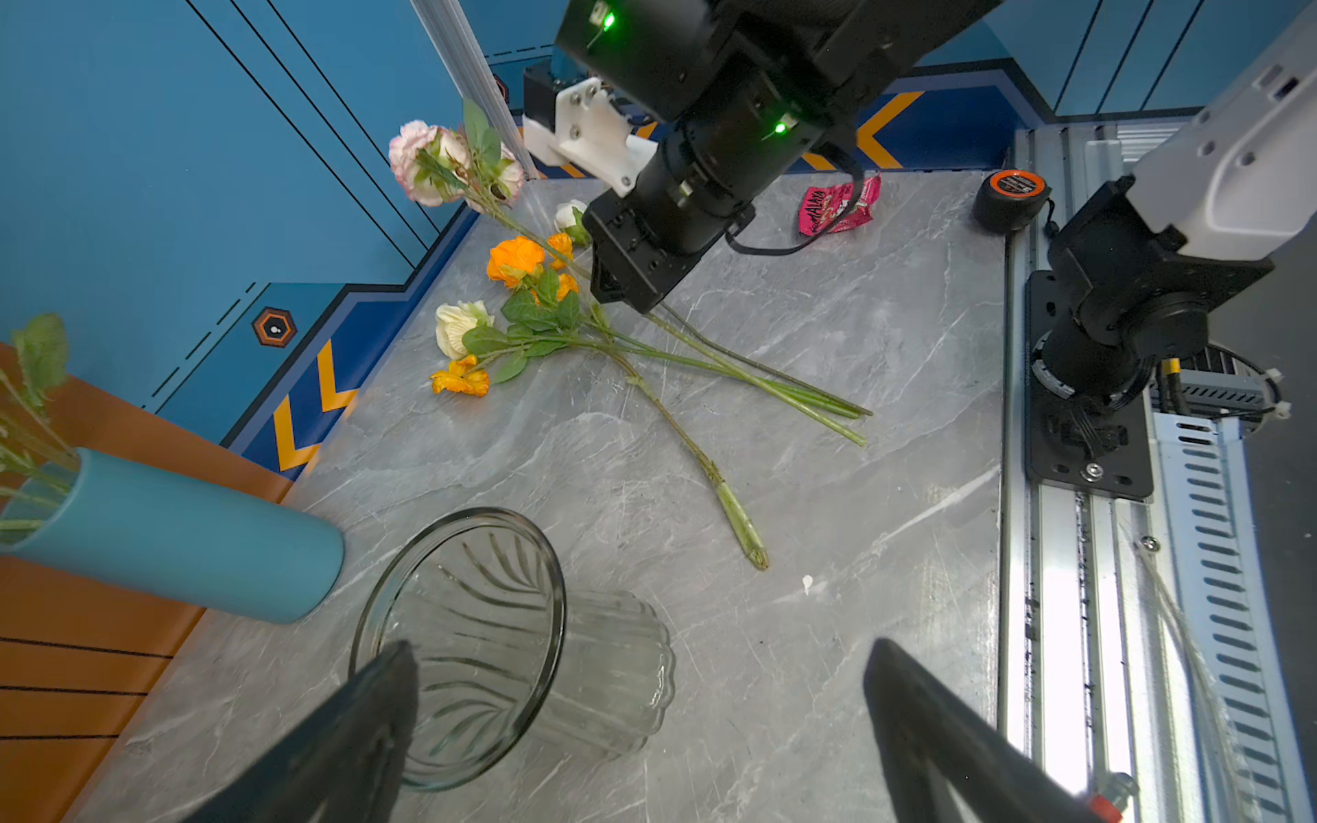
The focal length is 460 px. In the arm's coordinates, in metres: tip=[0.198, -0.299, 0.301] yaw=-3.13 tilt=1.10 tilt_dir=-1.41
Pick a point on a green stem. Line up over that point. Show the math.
Green stem: at (857, 438)
Where the gripper would land: (750, 724)
Gap right in the image ≈ 0.120 m
Gap up in the image ≈ 0.193 m
Image right, in the arm's axes = (cos(yaw), sin(yaw)) = (cos(-3.13), sin(-3.13)) = (-1.000, -0.012)
Image up, in the arm's axes = (-sin(yaw), cos(yaw)) = (0.012, -1.000)
Move = gap right × image right + gap up × image up = 0.120 × (-1.000, -0.012) + 0.193 × (0.012, -1.000) = (-0.118, -0.194) m
Goal = tip + move = (0.198, -0.299) + (-0.118, -0.194) = (0.080, -0.493) m
Length of the move = √((-0.118)² + (-0.194)²) = 0.227 m
Already lined up (within 0.02 m)? 0.227 ≥ 0.02, so no
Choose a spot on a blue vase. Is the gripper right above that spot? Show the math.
Blue vase: at (148, 529)
Where the gripper would land: (750, 724)
Gap right in the image ≈ -0.413 m
Gap up in the image ≈ 0.116 m
Image right, in the arm's axes = (cos(yaw), sin(yaw)) = (cos(-3.13), sin(-3.13)) = (-1.000, -0.012)
Image up, in the arm's axes = (-sin(yaw), cos(yaw)) = (0.012, -1.000)
Move = gap right × image right + gap up × image up = -0.413 × (-1.000, -0.012) + 0.116 × (0.012, -1.000) = (0.414, -0.111) m
Goal = tip + move = (0.198, -0.299) + (0.414, -0.111) = (0.612, -0.410) m
Length of the move = √(0.414² + (-0.111)²) = 0.429 m
Lined up (within 0.02 m)? 0.429 ≥ 0.02, so no
